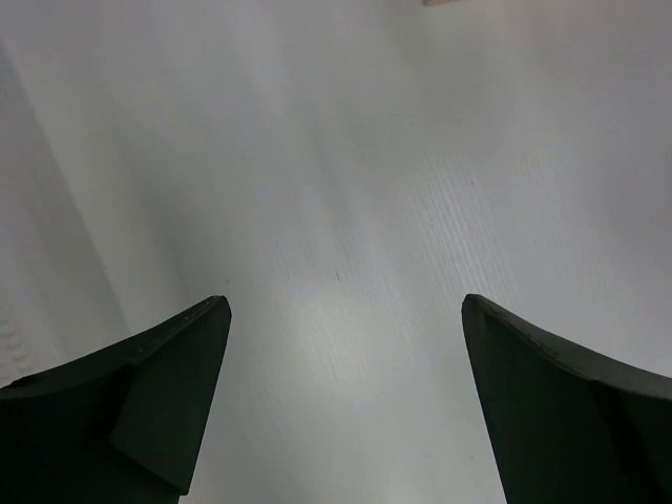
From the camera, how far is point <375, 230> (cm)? 32.8 centimeters
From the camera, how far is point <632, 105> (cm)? 35.2 centimeters
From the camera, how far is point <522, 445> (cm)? 9.9 centimeters
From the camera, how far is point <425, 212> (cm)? 33.3 centimeters
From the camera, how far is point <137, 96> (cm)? 29.4 centimeters
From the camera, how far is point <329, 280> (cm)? 32.7 centimeters
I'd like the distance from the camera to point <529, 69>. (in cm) 33.6 centimeters
